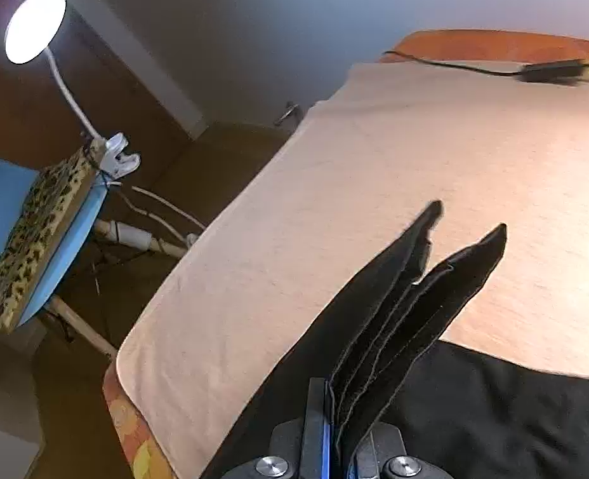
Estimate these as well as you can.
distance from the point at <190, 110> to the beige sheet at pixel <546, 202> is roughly 1566 mm
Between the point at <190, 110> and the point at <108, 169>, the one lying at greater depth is the point at <190, 110>.
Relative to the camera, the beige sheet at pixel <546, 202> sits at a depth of 230 mm.
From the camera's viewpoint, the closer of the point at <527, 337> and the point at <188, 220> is the point at <527, 337>.
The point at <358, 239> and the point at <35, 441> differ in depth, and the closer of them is the point at <358, 239>.
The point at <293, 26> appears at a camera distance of 705 mm.
